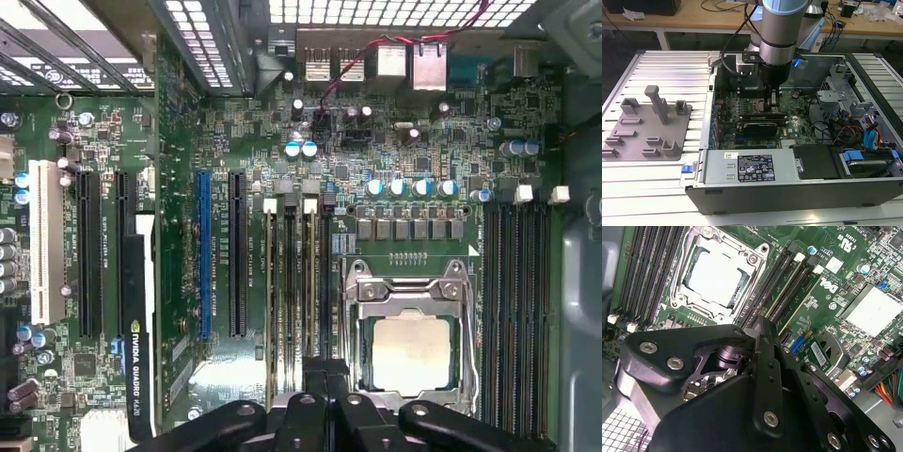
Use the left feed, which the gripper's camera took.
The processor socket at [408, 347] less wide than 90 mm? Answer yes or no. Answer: yes
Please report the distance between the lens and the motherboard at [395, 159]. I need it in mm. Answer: about 210 mm
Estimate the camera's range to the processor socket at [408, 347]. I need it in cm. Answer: about 20.5 cm
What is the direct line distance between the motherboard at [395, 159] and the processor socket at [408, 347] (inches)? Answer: about 4.1 in
